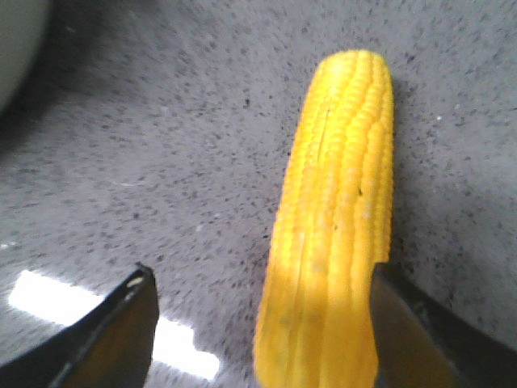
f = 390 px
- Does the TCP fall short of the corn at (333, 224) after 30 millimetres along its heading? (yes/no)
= Yes.
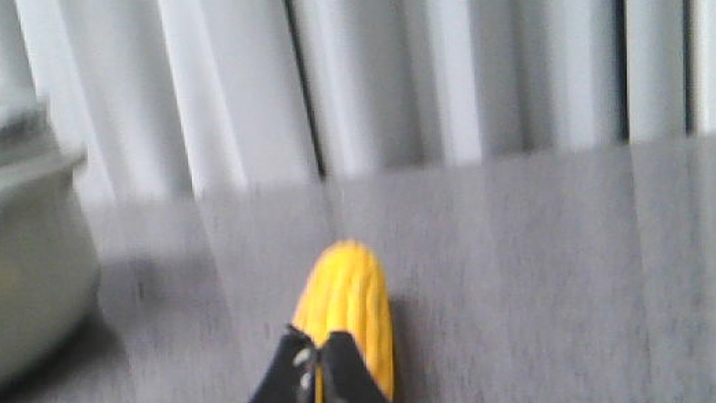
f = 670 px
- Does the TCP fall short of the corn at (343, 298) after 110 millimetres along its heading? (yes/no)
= Yes.
